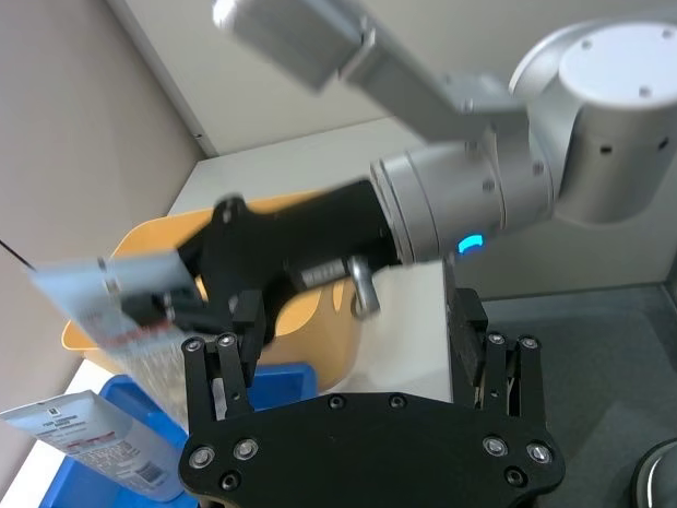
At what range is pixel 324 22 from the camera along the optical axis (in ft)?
0.411

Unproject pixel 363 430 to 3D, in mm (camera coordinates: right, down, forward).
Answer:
(6, 45, 108)

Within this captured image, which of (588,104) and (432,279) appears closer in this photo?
(588,104)

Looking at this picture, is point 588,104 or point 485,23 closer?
point 588,104

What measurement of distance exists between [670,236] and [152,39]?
4.064ft

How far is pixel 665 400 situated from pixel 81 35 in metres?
1.446

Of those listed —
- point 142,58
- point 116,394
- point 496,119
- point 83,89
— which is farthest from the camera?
point 142,58

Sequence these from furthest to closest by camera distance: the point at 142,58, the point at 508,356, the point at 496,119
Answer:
the point at 142,58
the point at 496,119
the point at 508,356

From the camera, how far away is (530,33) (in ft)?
2.378

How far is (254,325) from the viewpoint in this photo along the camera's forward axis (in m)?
0.160

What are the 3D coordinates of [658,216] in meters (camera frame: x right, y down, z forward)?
(0.759, -0.088, 1.002)

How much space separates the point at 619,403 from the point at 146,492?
3.596 feet

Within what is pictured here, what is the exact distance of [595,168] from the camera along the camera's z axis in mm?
194

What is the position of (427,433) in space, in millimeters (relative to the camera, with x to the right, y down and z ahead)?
(22, 45, 107)

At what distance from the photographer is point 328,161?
2.718 feet

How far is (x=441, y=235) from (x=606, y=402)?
1.117 m

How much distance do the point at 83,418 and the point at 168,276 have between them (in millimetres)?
187

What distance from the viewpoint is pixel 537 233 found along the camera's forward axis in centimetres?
106.5

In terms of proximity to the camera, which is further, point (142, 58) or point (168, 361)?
point (142, 58)

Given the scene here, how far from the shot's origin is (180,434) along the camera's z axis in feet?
1.512

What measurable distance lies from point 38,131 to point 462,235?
2.224 ft

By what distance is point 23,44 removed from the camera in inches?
24.07

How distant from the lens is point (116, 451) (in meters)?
0.348
